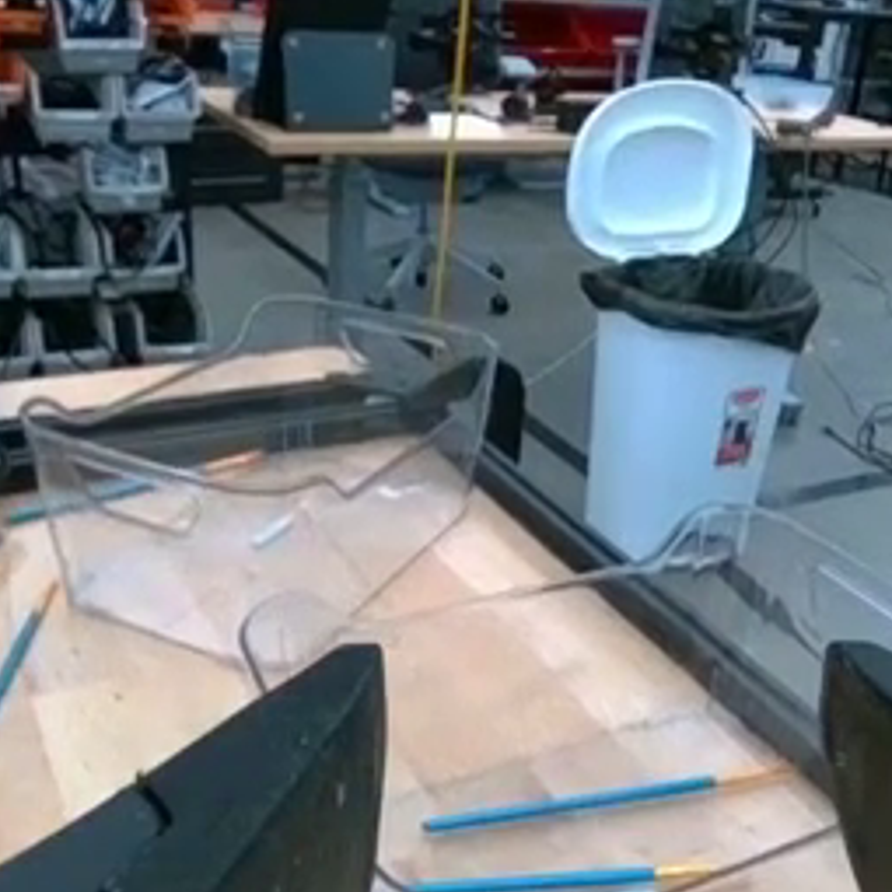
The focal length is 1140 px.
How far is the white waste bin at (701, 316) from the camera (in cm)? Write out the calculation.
Actual span ~ 83.8 cm
Edges: (682, 83), (707, 502)
Span in pixels = sqrt((707 - 682)**2 + (502 - 83)**2) = 420 px
Distance = focal length * actual span / span in pixels = 1140 * 83.8 / 420 = 227.5 cm
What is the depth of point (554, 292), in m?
3.902
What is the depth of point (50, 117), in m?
2.087
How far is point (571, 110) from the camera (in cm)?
275.8
